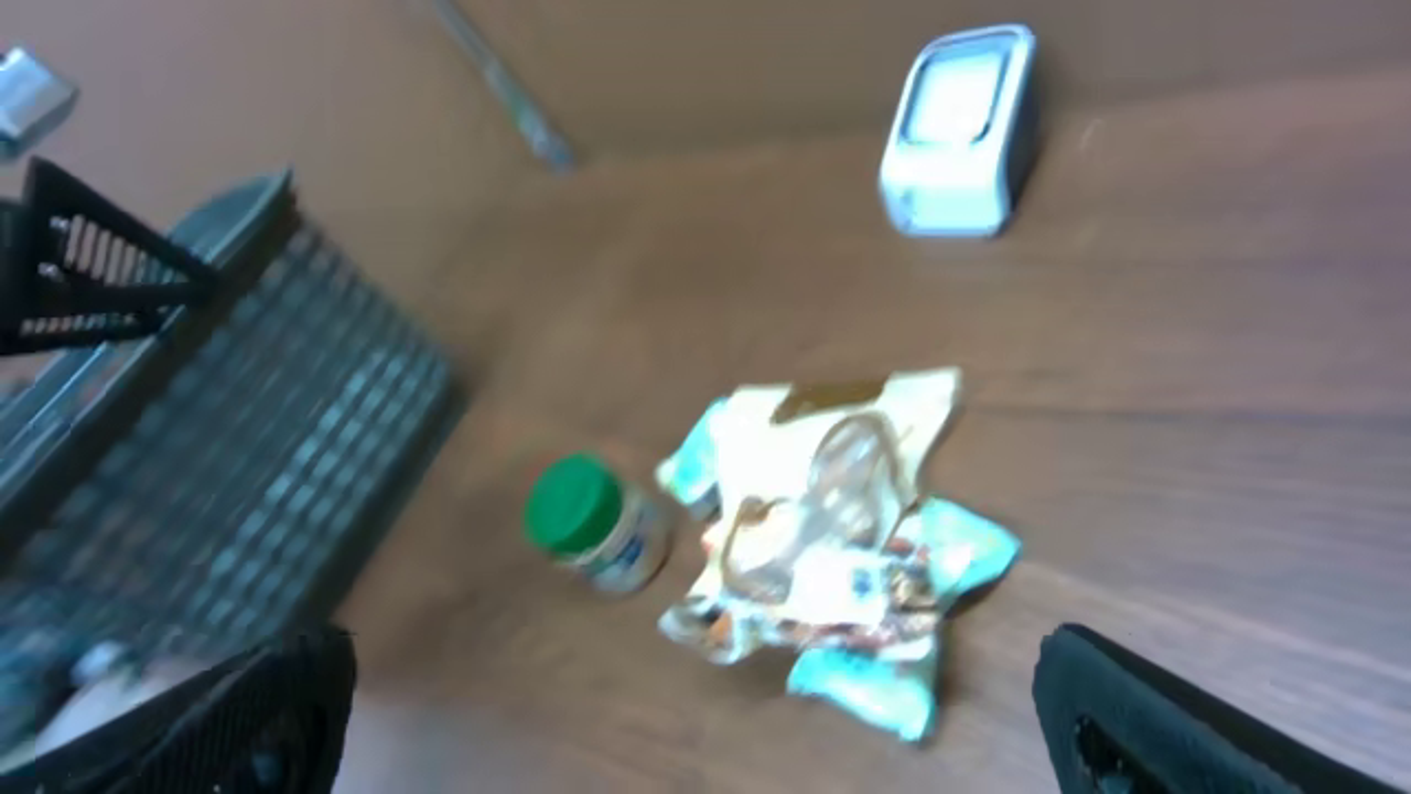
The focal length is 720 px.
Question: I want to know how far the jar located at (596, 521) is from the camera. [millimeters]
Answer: Somewhere near 451 mm.

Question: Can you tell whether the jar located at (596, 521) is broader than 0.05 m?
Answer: yep

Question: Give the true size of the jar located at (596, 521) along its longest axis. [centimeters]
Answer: It comes to about 10.1 cm.

